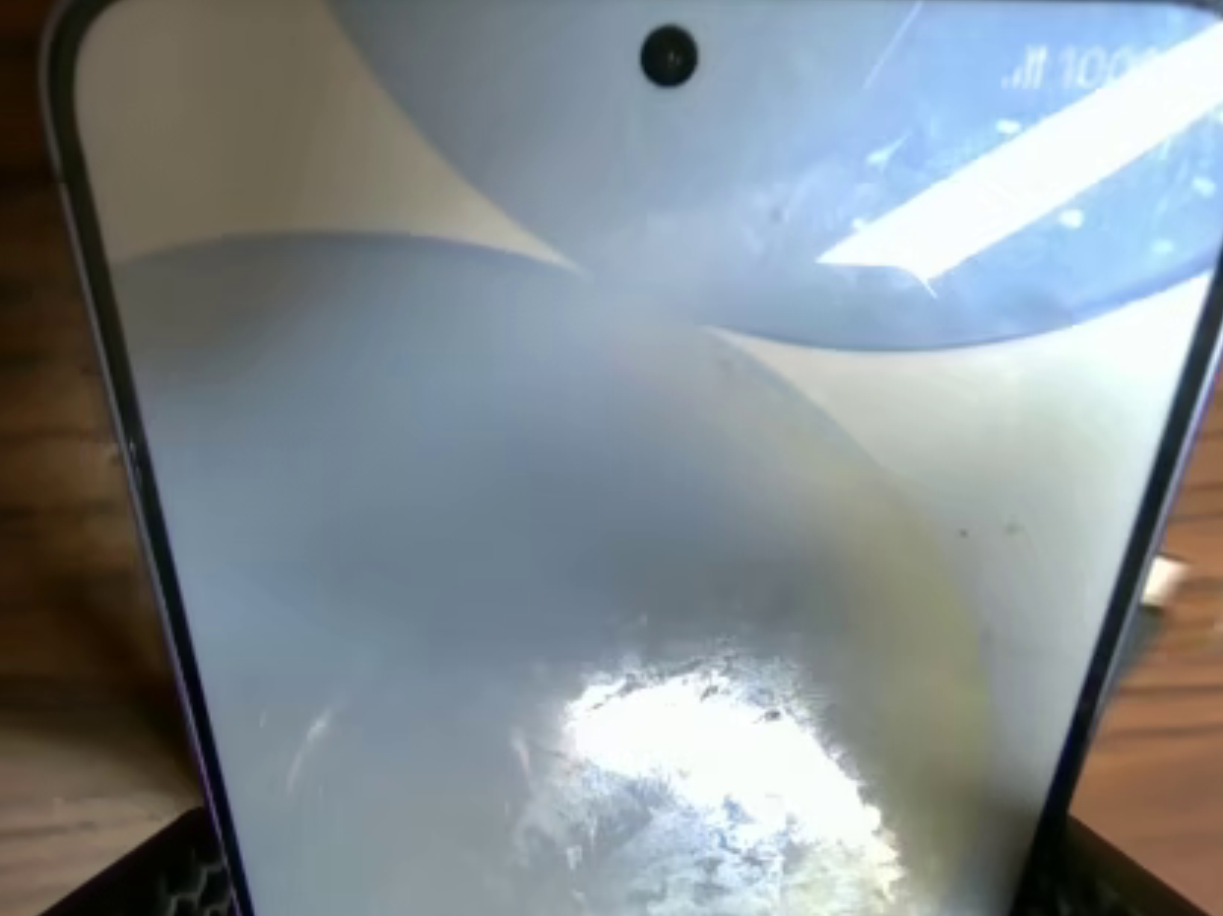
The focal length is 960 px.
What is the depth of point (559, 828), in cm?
8.2
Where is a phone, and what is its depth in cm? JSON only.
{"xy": [663, 317], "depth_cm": 6.4}
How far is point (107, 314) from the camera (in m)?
0.064
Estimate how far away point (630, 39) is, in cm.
5.7
